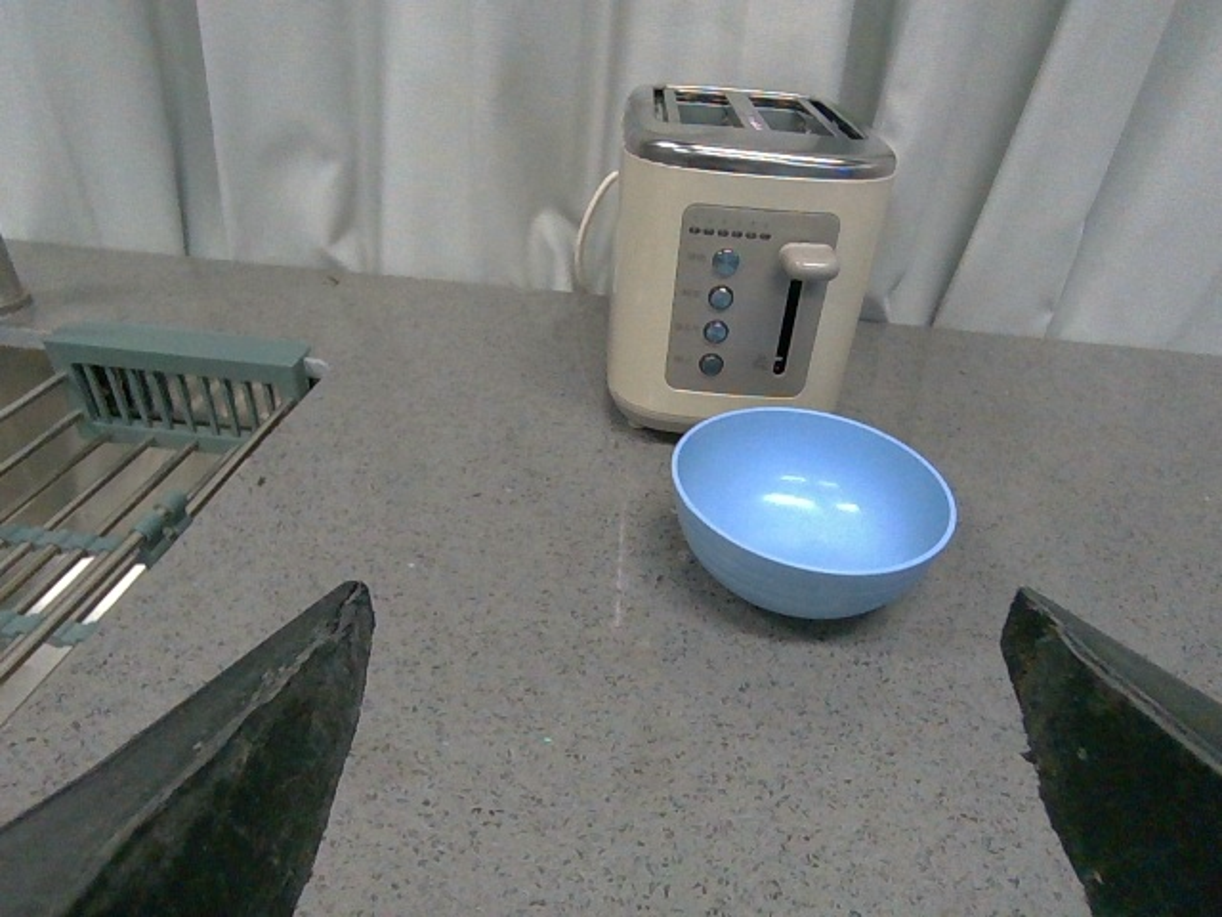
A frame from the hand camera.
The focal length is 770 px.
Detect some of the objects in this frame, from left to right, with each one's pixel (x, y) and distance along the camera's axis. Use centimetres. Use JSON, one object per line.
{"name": "dish rack", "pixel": [130, 430], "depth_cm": 60.8}
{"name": "cream toaster", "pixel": [749, 222], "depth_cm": 40.5}
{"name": "blue bowl", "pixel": [797, 512], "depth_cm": 42.3}
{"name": "white curtain", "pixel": [1060, 167], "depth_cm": 59.3}

